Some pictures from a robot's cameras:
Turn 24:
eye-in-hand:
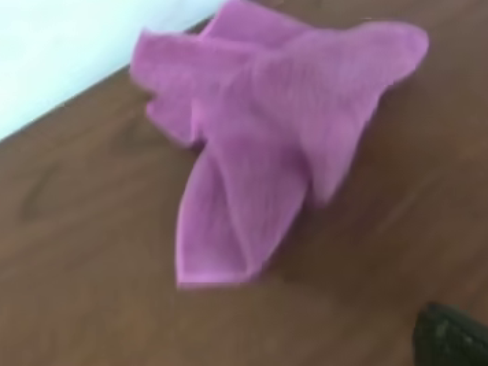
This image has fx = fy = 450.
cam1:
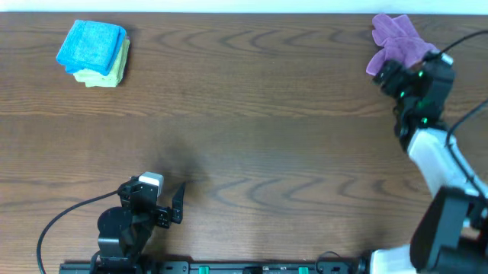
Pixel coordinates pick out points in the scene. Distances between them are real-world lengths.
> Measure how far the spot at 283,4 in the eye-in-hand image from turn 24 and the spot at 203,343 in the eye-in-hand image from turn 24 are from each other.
27.4 cm
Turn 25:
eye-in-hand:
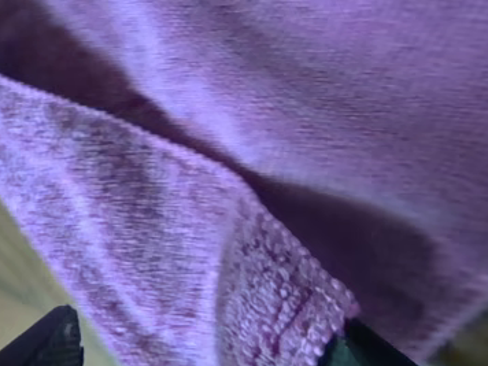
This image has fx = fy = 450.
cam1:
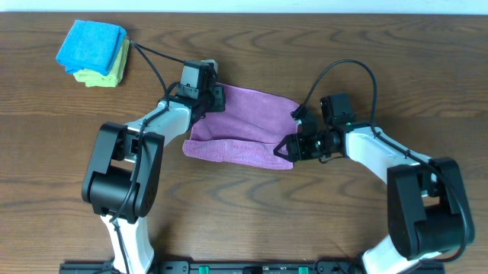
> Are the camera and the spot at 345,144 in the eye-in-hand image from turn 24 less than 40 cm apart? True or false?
true
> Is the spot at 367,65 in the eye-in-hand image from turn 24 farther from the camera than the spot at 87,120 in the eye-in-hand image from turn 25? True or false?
true
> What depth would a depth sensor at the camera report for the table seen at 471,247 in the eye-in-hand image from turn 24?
24.6 cm
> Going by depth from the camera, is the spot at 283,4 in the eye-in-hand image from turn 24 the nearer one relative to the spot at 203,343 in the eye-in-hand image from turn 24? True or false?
false
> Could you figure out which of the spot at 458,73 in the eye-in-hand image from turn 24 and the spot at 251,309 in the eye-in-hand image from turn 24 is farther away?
the spot at 458,73 in the eye-in-hand image from turn 24
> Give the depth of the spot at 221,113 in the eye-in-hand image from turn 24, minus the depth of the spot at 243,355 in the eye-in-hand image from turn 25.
17.6 cm
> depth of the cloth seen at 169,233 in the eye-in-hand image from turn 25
12.1 cm
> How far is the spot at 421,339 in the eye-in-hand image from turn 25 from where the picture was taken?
9.7 cm
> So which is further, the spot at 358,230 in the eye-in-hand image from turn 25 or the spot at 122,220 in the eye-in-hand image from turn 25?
the spot at 122,220 in the eye-in-hand image from turn 25
